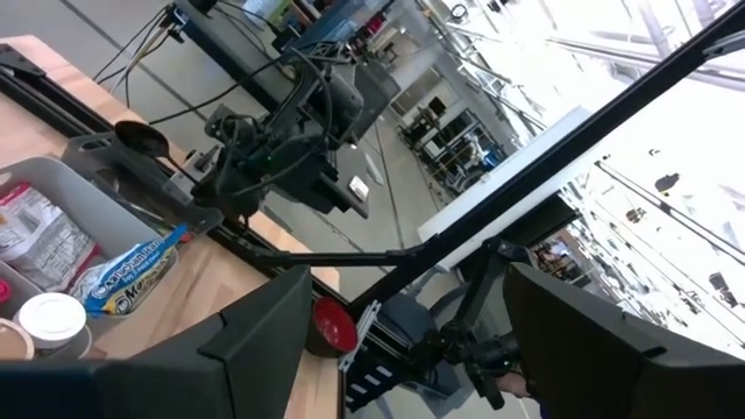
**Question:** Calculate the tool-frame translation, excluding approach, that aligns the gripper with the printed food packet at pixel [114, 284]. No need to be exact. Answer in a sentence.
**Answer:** It's 27 cm left and 14 cm down in the gripper's frame.

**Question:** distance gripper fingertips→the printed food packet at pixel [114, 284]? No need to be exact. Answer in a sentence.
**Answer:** I'd put it at 38 cm.

